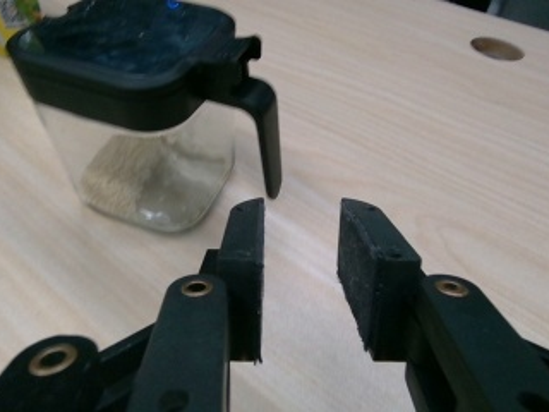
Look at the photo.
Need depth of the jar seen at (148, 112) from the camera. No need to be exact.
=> 131 millimetres
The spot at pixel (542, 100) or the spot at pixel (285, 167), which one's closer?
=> the spot at pixel (285, 167)
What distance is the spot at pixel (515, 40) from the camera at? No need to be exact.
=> 386 millimetres
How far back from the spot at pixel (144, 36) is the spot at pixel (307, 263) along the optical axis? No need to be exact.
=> 43 millimetres
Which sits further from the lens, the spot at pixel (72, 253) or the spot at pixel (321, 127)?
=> the spot at pixel (321, 127)
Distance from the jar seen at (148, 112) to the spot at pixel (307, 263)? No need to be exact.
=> 103 millimetres
